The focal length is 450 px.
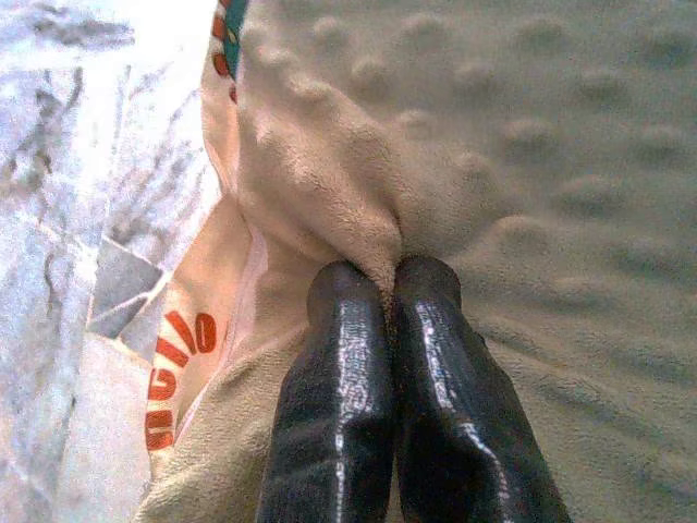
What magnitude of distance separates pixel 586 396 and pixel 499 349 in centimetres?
1.9

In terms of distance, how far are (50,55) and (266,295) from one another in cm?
88.9

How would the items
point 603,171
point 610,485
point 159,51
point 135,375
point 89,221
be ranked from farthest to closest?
point 159,51
point 89,221
point 135,375
point 603,171
point 610,485

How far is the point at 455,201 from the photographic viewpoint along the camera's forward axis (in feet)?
0.33

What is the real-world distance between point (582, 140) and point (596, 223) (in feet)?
0.07

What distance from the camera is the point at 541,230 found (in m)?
0.10

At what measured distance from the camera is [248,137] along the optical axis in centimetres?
11.1

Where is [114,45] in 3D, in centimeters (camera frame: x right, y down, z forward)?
(-41.3, -37.5, 76.5)

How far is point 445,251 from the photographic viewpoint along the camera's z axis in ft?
0.32

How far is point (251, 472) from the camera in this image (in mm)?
85

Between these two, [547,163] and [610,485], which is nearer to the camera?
[610,485]

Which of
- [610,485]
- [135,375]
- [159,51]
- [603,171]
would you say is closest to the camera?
[610,485]

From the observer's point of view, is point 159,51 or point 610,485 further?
point 159,51

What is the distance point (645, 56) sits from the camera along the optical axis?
0.354ft

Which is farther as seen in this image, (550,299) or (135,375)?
(135,375)

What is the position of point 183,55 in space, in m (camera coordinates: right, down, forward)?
(-0.289, -0.351, 0.753)

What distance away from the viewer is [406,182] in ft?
0.32

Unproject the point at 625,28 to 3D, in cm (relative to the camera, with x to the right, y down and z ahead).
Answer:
(6.7, -5.8, 11.0)

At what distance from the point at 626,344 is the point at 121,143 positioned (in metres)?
0.73

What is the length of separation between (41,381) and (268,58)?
536 millimetres

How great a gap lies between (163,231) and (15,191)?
237mm

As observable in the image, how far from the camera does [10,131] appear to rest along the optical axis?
2.222 feet

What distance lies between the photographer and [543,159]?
105 mm
